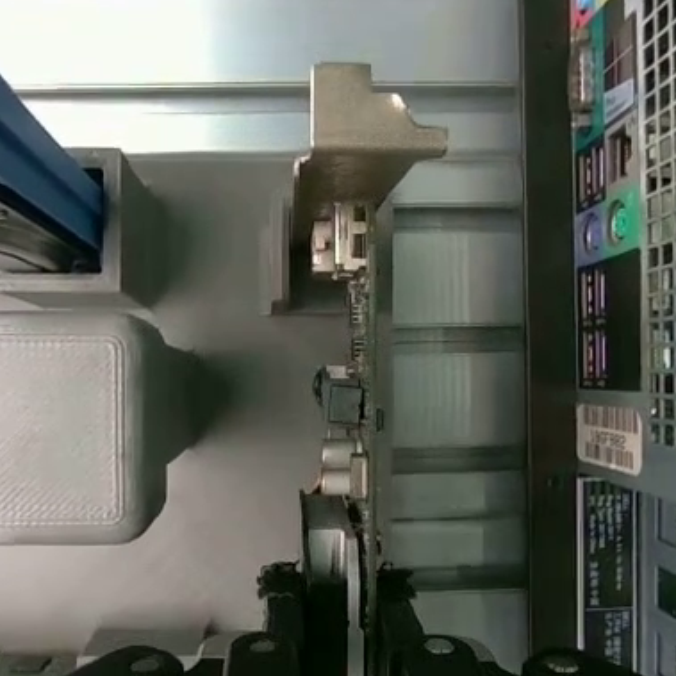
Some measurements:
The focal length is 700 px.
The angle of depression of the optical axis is 83 degrees.
